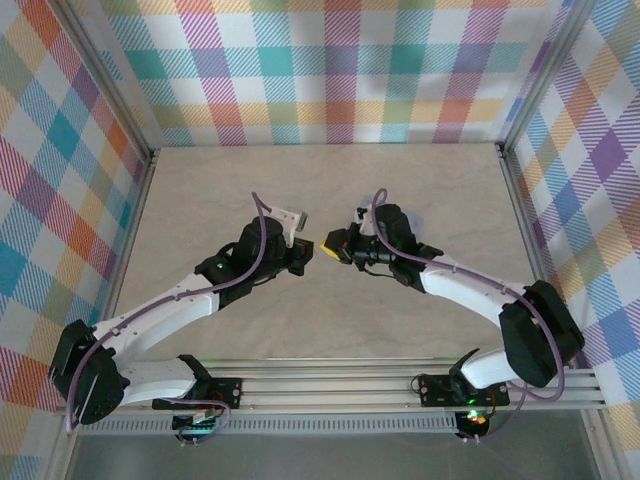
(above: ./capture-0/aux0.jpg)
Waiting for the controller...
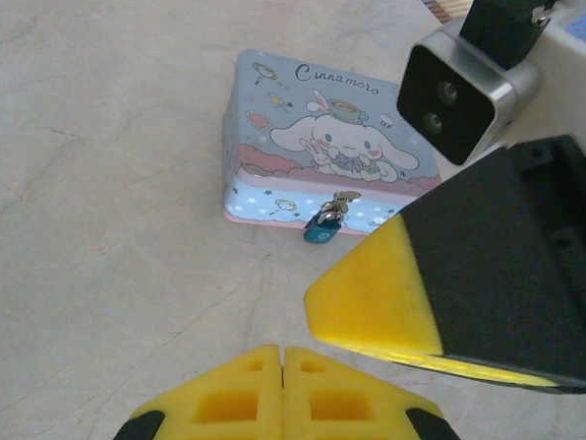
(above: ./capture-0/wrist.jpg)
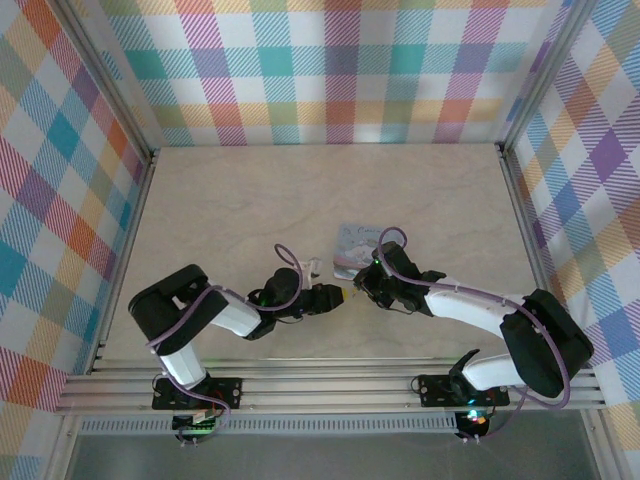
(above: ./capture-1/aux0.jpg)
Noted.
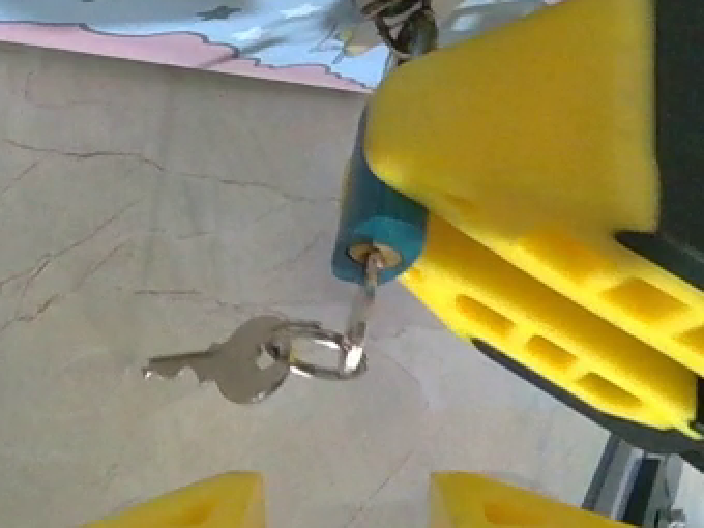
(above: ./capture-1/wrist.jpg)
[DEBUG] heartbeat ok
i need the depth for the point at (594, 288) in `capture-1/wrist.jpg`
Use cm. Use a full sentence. The depth of the point at (594, 288) in `capture-1/wrist.jpg` is 10.4 cm.
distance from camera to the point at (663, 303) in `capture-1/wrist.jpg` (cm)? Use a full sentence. From the look of it, the point at (663, 303) in `capture-1/wrist.jpg` is 10.2 cm from the camera.
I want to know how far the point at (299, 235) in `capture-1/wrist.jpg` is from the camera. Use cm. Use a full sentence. The scene depth at the point at (299, 235) in `capture-1/wrist.jpg` is 18.6 cm.
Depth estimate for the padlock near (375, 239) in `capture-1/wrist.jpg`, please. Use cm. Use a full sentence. The camera is separated from the padlock near (375, 239) in `capture-1/wrist.jpg` by 11.2 cm.
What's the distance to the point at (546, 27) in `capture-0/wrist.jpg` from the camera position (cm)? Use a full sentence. The point at (546, 27) in `capture-0/wrist.jpg` has a depth from the camera of 12.5 cm.
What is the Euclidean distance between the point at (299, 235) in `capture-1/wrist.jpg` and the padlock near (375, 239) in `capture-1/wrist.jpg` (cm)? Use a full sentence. The distance of the point at (299, 235) in `capture-1/wrist.jpg` from the padlock near (375, 239) in `capture-1/wrist.jpg` is about 7.6 cm.
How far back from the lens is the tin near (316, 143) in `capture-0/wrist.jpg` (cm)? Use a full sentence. The z-distance from the camera to the tin near (316, 143) in `capture-0/wrist.jpg` is 29.8 cm.
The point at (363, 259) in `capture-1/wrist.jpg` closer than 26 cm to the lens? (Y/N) Y
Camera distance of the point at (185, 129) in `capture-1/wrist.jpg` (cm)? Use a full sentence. Seen from the camera, the point at (185, 129) in `capture-1/wrist.jpg` lies at a depth of 15.5 cm.
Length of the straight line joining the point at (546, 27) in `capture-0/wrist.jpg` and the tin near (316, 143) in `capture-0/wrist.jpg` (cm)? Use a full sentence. The real-world distance between the point at (546, 27) in `capture-0/wrist.jpg` and the tin near (316, 143) in `capture-0/wrist.jpg` is approximately 18.4 cm.
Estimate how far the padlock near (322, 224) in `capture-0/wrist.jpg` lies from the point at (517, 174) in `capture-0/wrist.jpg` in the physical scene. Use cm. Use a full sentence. A string stretched from the point at (517, 174) in `capture-0/wrist.jpg` to the padlock near (322, 224) in `capture-0/wrist.jpg` would measure 23.1 cm.
